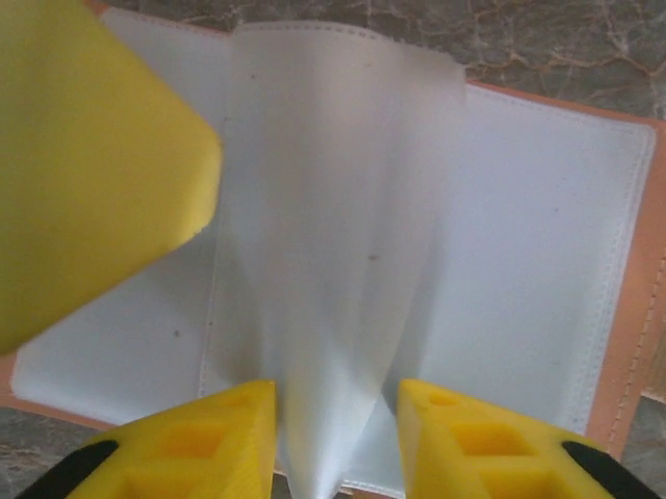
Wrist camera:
Question: Estimate the distance that separates pixel <158, 410> and pixel <184, 415>.
A) 12.9 cm
B) 7.3 cm
C) 22.8 cm
D) 4.1 cm
Answer: D)

Question: Tell me the distance from the viewpoint to pixel <197, 359>.
A) 10.4 cm
B) 22.8 cm
Answer: A)

Question: What's the camera-distance offset of pixel <533, 150> beyond pixel <184, 415>?
A) 0.7 cm
B) 2.8 cm
C) 1.4 cm
D) 0.3 cm
Answer: B)

Question: Distance of pixel <428, 283> from the lens?
A) 21.8 cm
B) 10.0 cm
Answer: B)

